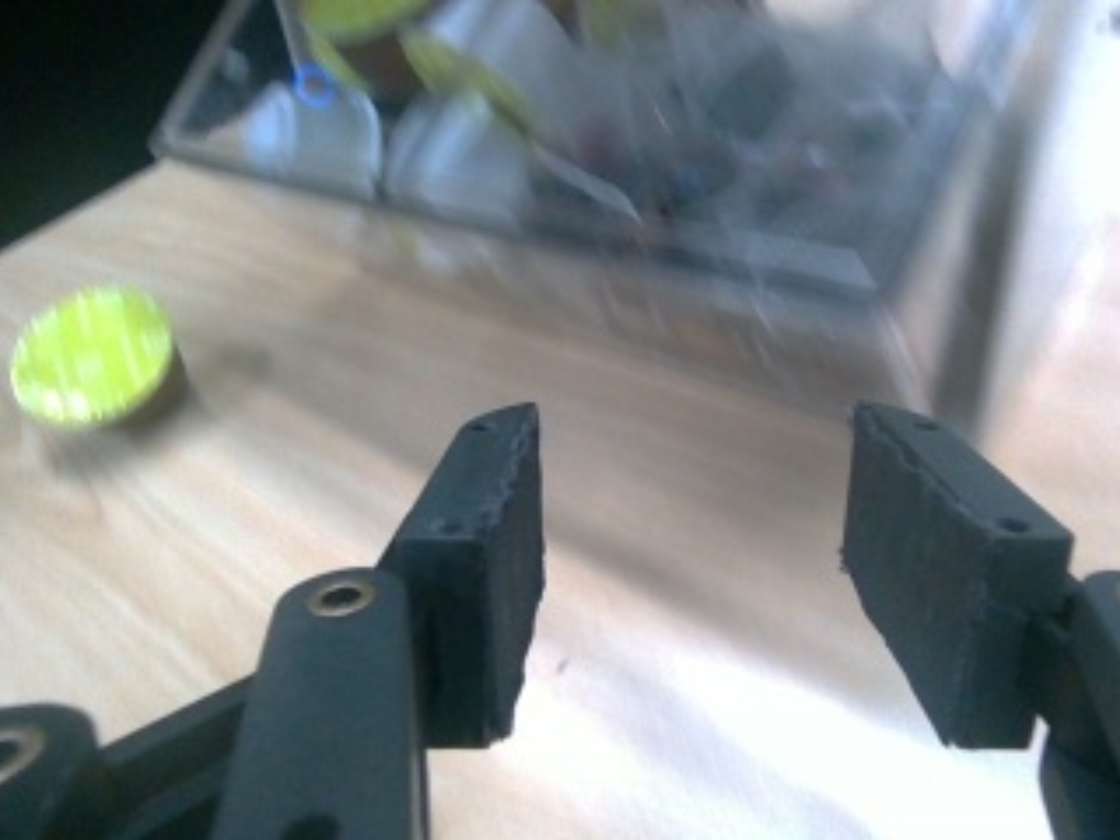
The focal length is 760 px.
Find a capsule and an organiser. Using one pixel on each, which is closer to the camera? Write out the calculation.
Capsule: pixel (96, 355), depth ≈ 25.7 cm
Organiser: pixel (628, 159), depth ≈ 17.4 cm
Depths: 17.4 < 25.7
Answer: organiser
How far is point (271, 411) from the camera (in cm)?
26.9
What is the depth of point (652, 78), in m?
0.202
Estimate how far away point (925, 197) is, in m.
0.119
